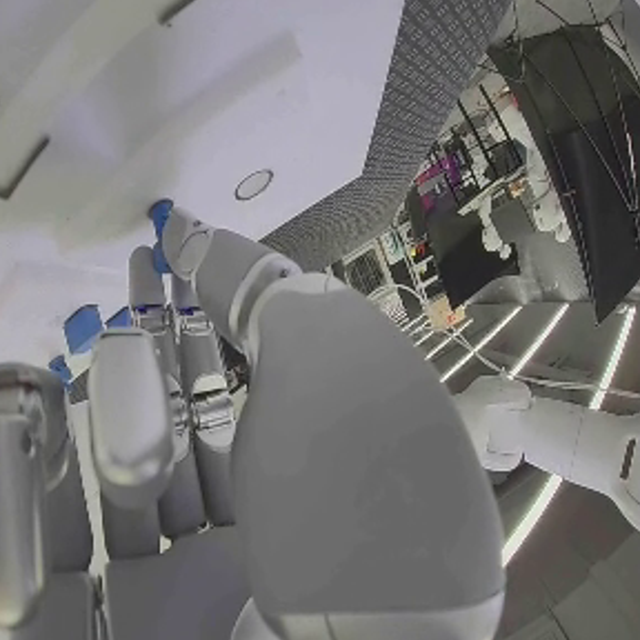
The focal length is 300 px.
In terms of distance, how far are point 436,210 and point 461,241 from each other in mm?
544

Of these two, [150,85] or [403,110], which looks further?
[403,110]

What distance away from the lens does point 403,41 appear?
121 mm

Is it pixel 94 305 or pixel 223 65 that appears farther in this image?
pixel 94 305

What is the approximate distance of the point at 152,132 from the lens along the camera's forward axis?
82 mm

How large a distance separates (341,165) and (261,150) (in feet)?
0.31

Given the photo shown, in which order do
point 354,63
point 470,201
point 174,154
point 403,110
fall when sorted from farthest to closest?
1. point 470,201
2. point 403,110
3. point 354,63
4. point 174,154

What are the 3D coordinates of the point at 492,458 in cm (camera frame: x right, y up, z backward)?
(27.6, -16.5, -41.7)

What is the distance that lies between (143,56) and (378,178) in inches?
10.39

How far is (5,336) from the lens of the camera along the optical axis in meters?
0.10

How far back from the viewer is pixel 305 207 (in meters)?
0.24

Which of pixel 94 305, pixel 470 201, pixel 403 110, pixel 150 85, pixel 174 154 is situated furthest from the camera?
pixel 470 201

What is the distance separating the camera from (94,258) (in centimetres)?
11.5

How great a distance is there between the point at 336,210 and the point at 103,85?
268mm

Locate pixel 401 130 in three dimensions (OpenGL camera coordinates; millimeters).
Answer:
(66, 117, -216)

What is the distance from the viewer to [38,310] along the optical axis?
11.2 centimetres

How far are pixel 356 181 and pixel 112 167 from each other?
219 millimetres

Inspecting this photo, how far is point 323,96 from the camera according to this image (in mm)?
126

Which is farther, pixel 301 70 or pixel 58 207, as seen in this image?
pixel 301 70

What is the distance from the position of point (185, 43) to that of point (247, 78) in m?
0.03

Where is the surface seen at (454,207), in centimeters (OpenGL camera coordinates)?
(105.4, 69.1, -219.0)

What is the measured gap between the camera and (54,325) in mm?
133

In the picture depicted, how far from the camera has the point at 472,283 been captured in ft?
9.02
